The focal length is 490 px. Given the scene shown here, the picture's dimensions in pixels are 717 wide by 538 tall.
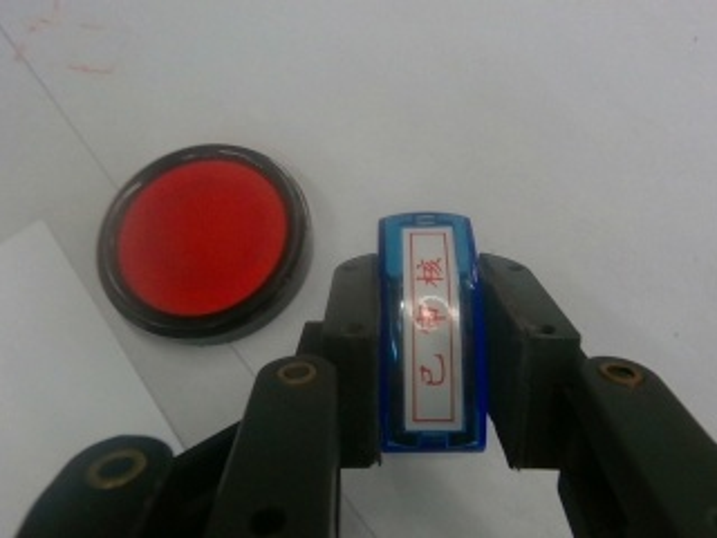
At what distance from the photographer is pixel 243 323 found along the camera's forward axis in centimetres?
14.9

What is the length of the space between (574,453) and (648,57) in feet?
0.617

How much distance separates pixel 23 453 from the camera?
15.1 centimetres

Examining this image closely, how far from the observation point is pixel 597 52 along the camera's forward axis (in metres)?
0.194

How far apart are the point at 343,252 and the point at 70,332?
93mm

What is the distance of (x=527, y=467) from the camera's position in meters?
0.077

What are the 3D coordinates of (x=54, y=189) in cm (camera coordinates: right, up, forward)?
(-11.1, 2.9, 18.4)

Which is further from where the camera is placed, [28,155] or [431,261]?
[28,155]

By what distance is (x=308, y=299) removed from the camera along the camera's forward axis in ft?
0.533

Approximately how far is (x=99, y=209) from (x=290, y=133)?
7.4cm

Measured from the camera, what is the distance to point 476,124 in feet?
0.605

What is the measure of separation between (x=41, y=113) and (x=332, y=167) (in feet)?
0.391

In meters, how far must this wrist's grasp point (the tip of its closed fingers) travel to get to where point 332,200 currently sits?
0.075

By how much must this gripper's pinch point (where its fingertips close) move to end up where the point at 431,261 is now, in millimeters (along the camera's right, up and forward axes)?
(-1, 8, -22)

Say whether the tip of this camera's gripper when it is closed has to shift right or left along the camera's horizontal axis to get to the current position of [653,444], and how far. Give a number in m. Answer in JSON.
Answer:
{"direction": "right", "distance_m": 0.019}

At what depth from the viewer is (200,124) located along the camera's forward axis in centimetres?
19.2

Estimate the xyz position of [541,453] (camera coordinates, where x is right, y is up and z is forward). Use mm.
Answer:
(29, -29, 76)

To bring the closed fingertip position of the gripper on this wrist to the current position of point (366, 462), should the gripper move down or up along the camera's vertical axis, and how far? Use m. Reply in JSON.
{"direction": "down", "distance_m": 0.025}

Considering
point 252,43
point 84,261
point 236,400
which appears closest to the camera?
point 236,400

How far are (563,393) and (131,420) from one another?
13.1 cm

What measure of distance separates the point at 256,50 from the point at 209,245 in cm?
9.5

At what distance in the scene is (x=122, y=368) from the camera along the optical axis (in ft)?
0.518

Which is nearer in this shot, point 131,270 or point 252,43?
point 131,270

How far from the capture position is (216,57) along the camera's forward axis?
0.204 m

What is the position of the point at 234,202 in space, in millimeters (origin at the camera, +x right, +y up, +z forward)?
(-41, 22, 163)

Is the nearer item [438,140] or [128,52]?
[438,140]

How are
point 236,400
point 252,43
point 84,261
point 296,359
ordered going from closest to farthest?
point 296,359
point 236,400
point 84,261
point 252,43
